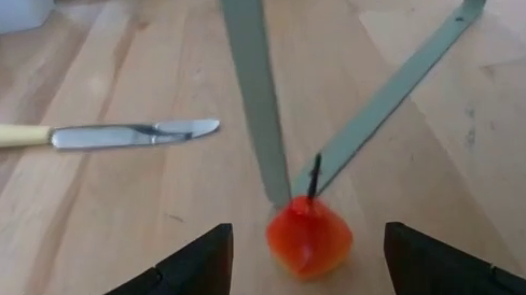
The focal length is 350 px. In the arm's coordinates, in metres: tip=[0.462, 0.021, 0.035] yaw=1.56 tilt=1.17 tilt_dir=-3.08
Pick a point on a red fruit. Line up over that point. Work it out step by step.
Red fruit: at (309, 235)
Where the gripper would land: (313, 264)
Gap right in the image ≈ 0.000 m
Gap up in the image ≈ 0.007 m
Image right, in the arm's axes = (cos(yaw), sin(yaw)) = (cos(1.56), sin(1.56)) = (0.011, 1.000)
Image up, in the arm's axes = (-sin(yaw), cos(yaw)) = (-1.000, 0.011)
Move = gap right · image right + gap up · image up = 0.000 · (0.011, 1.000) + 0.007 · (-1.000, 0.011) = (-0.007, 0.000) m
Target = tip + move = (0.462, 0.021) + (-0.007, 0.000) = (0.455, 0.021) m
Distance to move = √((-0.007)² + 0.000²) = 0.007 m
Lined up before the move (within 0.02 m)? 0.007 < 0.02, so yes
